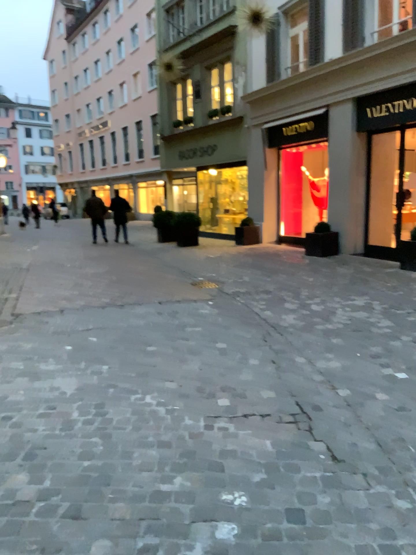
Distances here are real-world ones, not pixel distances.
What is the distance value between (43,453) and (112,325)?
7.85ft

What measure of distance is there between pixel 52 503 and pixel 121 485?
0.99 ft

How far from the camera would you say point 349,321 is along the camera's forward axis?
4816 millimetres

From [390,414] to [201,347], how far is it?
5.72 ft

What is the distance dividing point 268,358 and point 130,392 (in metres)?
1.25

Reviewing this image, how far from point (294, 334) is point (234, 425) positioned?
1.92 metres

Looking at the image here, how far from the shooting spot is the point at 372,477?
2205 mm

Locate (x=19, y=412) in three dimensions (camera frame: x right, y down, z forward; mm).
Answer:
(-1164, 871, 2873)

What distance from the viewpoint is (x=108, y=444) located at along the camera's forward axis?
2471 millimetres

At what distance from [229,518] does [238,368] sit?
169cm

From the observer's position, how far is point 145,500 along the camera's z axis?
2021mm

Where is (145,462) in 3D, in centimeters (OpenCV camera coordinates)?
(-31, 95, 231)

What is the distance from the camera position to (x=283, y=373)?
11.5 ft

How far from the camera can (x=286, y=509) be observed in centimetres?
197

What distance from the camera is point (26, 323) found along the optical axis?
4.92 meters

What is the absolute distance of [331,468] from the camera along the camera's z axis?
2266 mm

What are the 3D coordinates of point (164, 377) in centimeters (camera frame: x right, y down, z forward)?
(-31, 78, 340)

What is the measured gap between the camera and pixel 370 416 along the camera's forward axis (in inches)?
110
